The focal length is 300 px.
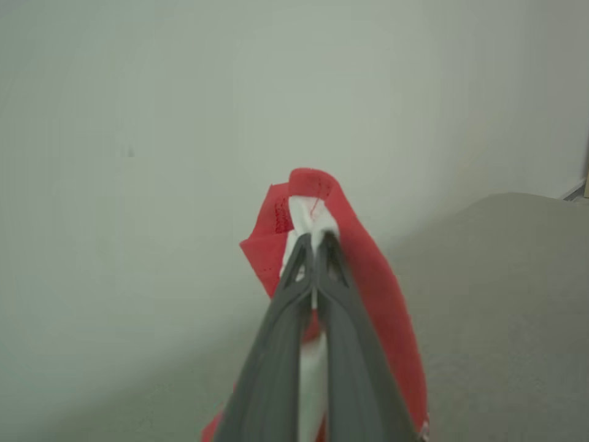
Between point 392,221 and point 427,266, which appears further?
point 392,221

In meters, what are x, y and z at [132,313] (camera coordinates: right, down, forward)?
(-0.252, 0.144, 0.471)

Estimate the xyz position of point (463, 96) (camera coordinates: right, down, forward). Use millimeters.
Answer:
(396, -293, 677)

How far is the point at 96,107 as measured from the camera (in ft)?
1.309

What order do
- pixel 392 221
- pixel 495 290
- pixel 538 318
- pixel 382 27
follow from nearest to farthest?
1. pixel 538 318
2. pixel 495 290
3. pixel 382 27
4. pixel 392 221

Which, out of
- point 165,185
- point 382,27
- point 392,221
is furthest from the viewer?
point 392,221

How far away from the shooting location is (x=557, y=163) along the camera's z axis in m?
0.933

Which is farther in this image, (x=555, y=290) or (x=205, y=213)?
(x=205, y=213)

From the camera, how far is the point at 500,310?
0.343 metres

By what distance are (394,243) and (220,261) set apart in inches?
15.65

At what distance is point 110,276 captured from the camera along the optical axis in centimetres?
44.7

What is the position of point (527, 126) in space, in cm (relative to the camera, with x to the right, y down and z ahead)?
(67.1, -27.5, 81.3)

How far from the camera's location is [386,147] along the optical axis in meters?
0.613

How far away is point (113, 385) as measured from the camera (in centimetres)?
48.1

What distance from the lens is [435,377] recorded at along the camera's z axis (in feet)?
0.936

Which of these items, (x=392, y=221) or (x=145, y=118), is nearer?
(x=145, y=118)

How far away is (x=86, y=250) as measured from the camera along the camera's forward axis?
428 millimetres

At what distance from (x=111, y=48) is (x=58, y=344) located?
41.7 centimetres

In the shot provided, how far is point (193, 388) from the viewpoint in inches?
14.03

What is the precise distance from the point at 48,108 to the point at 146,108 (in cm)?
11.1

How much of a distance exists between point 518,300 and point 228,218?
0.434 metres

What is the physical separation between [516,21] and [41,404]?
123.9 cm

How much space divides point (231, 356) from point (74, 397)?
0.284 metres
